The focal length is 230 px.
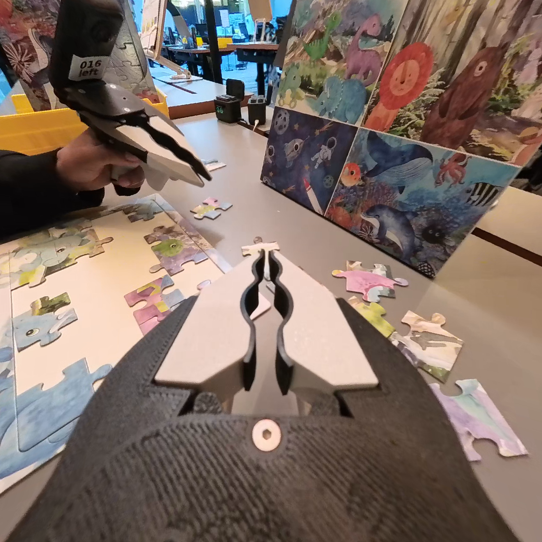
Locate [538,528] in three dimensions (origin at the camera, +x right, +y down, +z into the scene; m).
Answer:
(0.141, 0.136, 0.124)

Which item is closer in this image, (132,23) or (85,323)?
(85,323)

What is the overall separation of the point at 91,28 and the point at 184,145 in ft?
0.379

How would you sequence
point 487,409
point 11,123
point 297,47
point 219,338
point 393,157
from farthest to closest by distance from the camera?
1. point 11,123
2. point 297,47
3. point 393,157
4. point 487,409
5. point 219,338

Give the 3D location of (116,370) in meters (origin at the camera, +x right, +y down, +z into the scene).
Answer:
(-0.044, 0.028, 0.066)

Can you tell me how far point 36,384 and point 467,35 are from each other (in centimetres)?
44.0

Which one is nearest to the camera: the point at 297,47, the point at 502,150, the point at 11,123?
the point at 502,150

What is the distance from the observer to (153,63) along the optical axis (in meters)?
3.677

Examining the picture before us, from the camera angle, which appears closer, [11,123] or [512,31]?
[512,31]

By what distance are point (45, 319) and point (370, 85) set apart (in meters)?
0.404

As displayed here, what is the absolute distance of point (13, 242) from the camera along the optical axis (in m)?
0.305

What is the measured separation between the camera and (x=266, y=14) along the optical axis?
2.061m

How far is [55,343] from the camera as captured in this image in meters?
0.203

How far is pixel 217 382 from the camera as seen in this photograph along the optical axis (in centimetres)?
6.5

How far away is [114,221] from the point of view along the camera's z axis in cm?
33.5

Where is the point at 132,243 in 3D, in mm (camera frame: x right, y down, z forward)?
(-177, -35, 299)

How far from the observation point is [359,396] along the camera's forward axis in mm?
61

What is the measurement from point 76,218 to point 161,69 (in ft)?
4.961

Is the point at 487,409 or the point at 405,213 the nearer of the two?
the point at 487,409

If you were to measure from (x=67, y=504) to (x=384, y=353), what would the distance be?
8.1 cm

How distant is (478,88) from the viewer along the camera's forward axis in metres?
0.194

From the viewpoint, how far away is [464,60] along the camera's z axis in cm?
19.7

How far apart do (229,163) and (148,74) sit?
0.752ft
